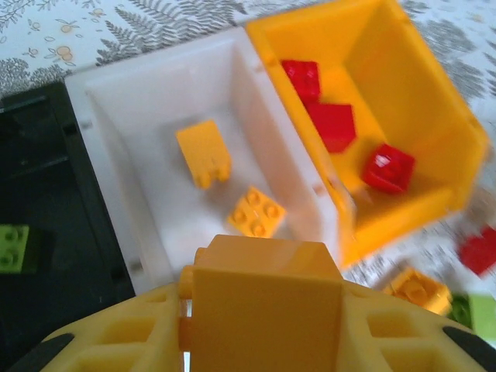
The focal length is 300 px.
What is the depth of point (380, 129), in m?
0.280
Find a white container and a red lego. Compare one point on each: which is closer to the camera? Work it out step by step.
White container: pixel (132, 104), depth: about 21.7 cm
Red lego: pixel (388, 170), depth: about 24.7 cm
Compare the depths: 21.7 < 24.7
Closer to the camera: white container
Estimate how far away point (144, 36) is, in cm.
28.6
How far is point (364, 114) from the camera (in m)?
0.283
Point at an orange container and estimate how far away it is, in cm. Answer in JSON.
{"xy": [377, 66], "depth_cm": 25.6}
